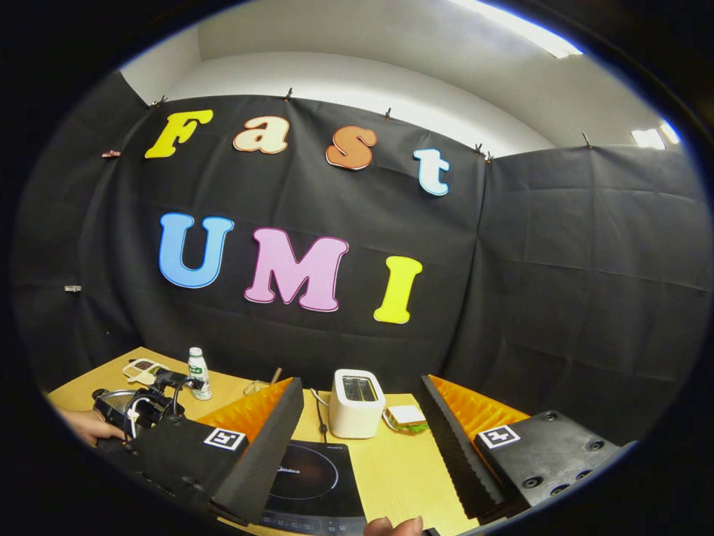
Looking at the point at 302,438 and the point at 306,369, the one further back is the point at 306,369.
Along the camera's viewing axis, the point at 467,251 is 1.087 metres out.
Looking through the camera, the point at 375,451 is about 0.441 metres away.
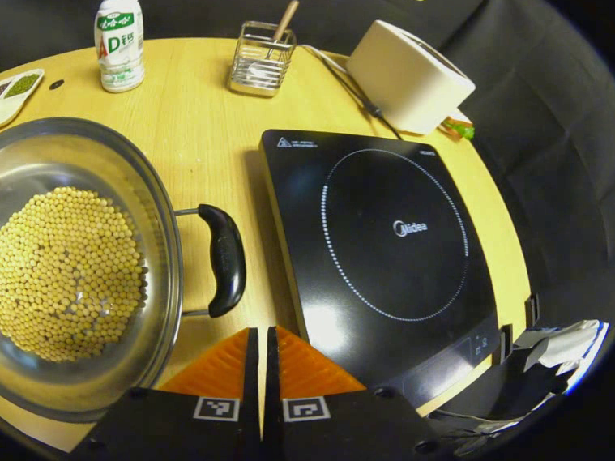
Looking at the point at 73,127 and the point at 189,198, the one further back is the point at 189,198.
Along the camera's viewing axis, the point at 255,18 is 0.384 metres out.
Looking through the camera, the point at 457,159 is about 0.438 metres away.
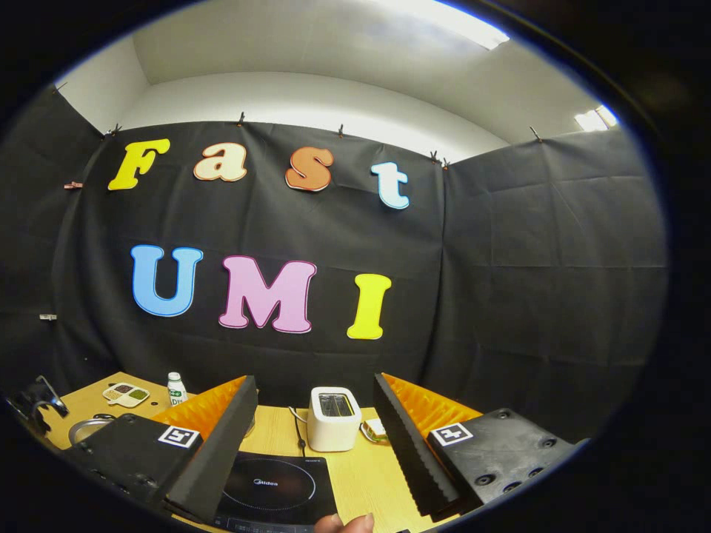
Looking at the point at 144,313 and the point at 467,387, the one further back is the point at 467,387.
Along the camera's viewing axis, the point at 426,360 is 1.080 metres out.
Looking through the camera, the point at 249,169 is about 0.916 metres away.
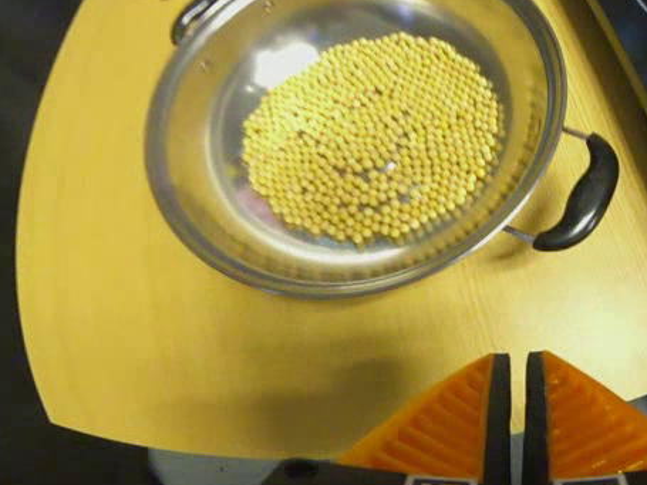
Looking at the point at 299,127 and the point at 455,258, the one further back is the point at 299,127.
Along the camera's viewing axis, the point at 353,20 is 0.312 metres out.
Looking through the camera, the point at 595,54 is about 0.282 metres away.
